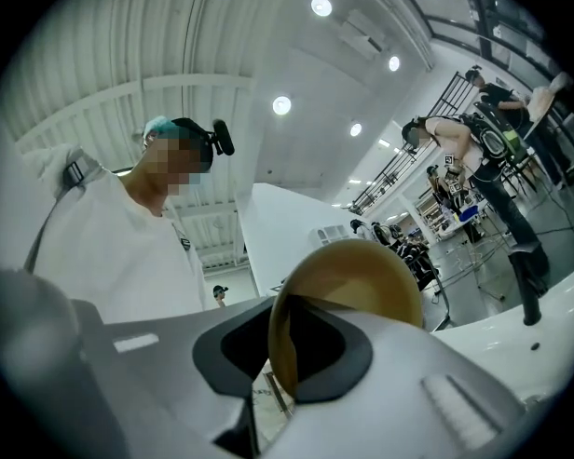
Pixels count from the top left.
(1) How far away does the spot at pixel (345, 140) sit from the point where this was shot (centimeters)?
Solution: The spot at pixel (345, 140) is at a depth of 512.8 cm.
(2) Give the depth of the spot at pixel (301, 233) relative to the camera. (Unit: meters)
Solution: Relative to the camera, the spot at pixel (301, 233) sits at a depth of 3.099 m.
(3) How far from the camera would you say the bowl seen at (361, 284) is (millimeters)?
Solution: In camera coordinates, the bowl seen at (361, 284) has a depth of 132 mm.
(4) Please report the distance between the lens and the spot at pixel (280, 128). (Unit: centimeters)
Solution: The camera sees the spot at pixel (280, 128) at a depth of 414.1 cm.
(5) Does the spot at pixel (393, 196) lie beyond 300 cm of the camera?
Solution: yes
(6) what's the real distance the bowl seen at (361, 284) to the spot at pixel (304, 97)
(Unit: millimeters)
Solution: The vector from the bowl seen at (361, 284) to the spot at pixel (304, 97) has a length of 5335 mm.
